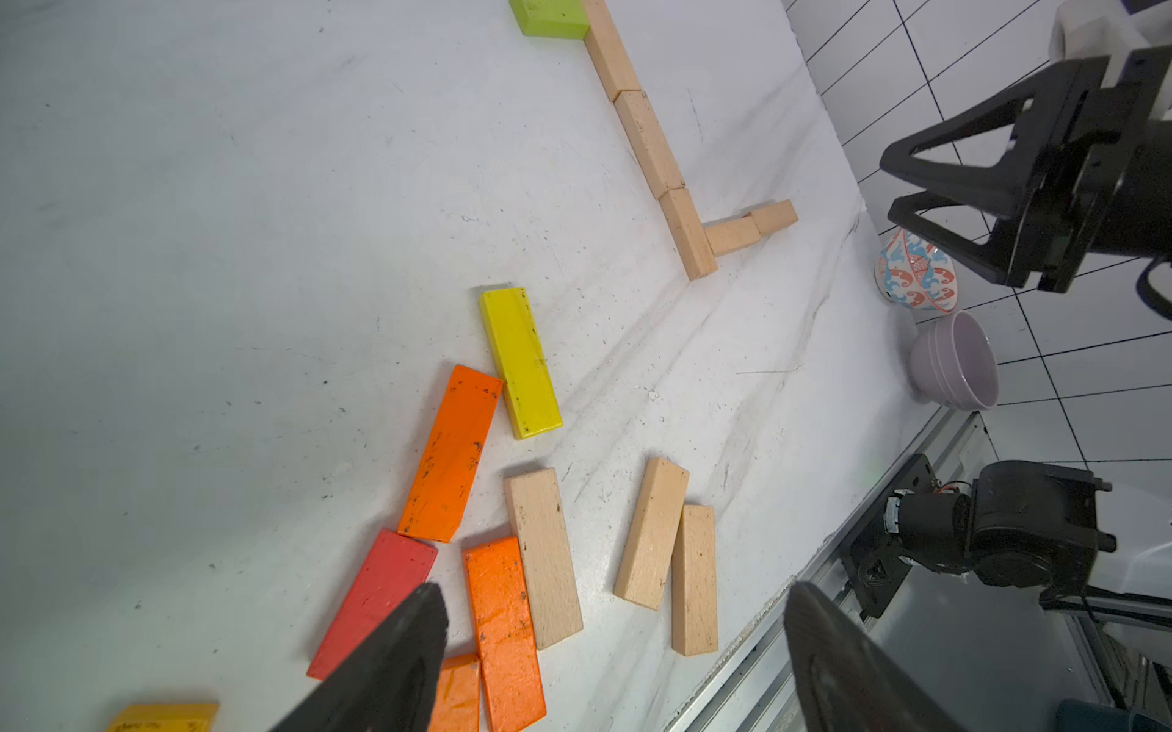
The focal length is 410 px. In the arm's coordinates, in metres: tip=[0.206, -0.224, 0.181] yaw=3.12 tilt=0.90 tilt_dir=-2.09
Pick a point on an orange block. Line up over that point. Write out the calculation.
Orange block: pixel (433, 514)
Spot straight below the gripper: (455, 542)
Error right in the picture ≈ -0.015 m
Error up in the picture ≈ 0.014 m
Picture right, in the arm's axes = (cos(yaw), sin(yaw)) = (cos(3.12), sin(3.12)) = (-1.000, 0.022)
Picture up, in the arm's axes = (-sin(yaw), cos(yaw)) = (-0.022, -1.000)
Move = error right × picture right + error up × picture up = -0.015 × (-1.000, 0.022) + 0.014 × (-0.022, -1.000) = (0.015, -0.014) m
New position = tip + move = (0.206, -0.224) + (0.015, -0.014) = (0.221, -0.238) m
Length of the move = √(0.015² + (-0.014)²) = 0.021 m
Already lined up (within 0.02 m)? 0.021 ≥ 0.02, so no
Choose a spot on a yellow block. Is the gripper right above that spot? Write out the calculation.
Yellow block: pixel (519, 354)
Spot straight below the gripper: (455, 542)
Error right in the picture ≈ 0.024 m
Error up in the picture ≈ 0.102 m
Picture right, in the arm's axes = (cos(yaw), sin(yaw)) = (cos(3.12), sin(3.12)) = (-1.000, 0.022)
Picture up, in the arm's axes = (-sin(yaw), cos(yaw)) = (-0.022, -1.000)
Move = error right × picture right + error up × picture up = 0.024 × (-1.000, 0.022) + 0.102 × (-0.022, -1.000) = (-0.026, -0.101) m
New position = tip + move = (0.206, -0.224) + (-0.026, -0.101) = (0.180, -0.325) m
Length of the move = √((-0.026)² + (-0.101)²) = 0.104 m
Lined up (within 0.02 m)? 0.104 ≥ 0.02, so no
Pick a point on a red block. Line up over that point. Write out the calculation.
Red block: pixel (400, 560)
Spot straight below the gripper: (455, 542)
Error right in the picture ≈ -0.029 m
Error up in the picture ≈ -0.006 m
Picture right, in the arm's axes = (cos(yaw), sin(yaw)) = (cos(3.12), sin(3.12)) = (-1.000, 0.022)
Picture up, in the arm's axes = (-sin(yaw), cos(yaw)) = (-0.022, -1.000)
Move = error right × picture right + error up × picture up = -0.029 × (-1.000, 0.022) + (-0.006) × (-0.022, -1.000) = (0.029, 0.005) m
New position = tip + move = (0.206, -0.224) + (0.029, 0.005) = (0.235, -0.219) m
Length of the move = √(0.029² + 0.005²) = 0.029 m
Already lined up (within 0.02 m)? 0.029 ≥ 0.02, so no
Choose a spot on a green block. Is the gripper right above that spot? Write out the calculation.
Green block: pixel (559, 26)
Spot straight below the gripper: (455, 542)
Error right in the picture ≈ 0.041 m
Error up in the picture ≈ 0.369 m
Picture right, in the arm's axes = (cos(yaw), sin(yaw)) = (cos(3.12), sin(3.12)) = (-1.000, 0.022)
Picture up, in the arm's axes = (-sin(yaw), cos(yaw)) = (-0.022, -1.000)
Move = error right × picture right + error up × picture up = 0.041 × (-1.000, 0.022) + 0.369 × (-0.022, -1.000) = (-0.049, -0.368) m
New position = tip + move = (0.206, -0.224) + (-0.049, -0.368) = (0.157, -0.592) m
Length of the move = √((-0.049)² + (-0.368)²) = 0.371 m
Lined up (within 0.02 m)? 0.371 ≥ 0.02, so no
